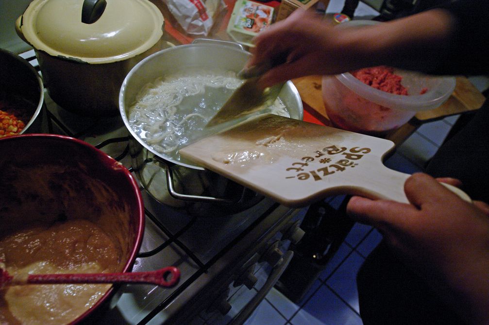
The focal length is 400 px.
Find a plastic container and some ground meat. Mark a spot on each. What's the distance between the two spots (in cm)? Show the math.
Plastic container: pixel (378, 103), depth ≈ 63.8 cm
Ground meat: pixel (381, 79), depth ≈ 69.8 cm
Gap in the image plane ≈ 5.7 cm
Depth gap = 69.8 − 63.8 = 6.0 cm
Straight-line distance = √(gap in the image plane² + depth gap²) = √(5.7² + 6.0²) = 8.3 cm
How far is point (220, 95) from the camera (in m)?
0.64
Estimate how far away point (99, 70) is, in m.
0.52
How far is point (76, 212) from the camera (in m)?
0.48
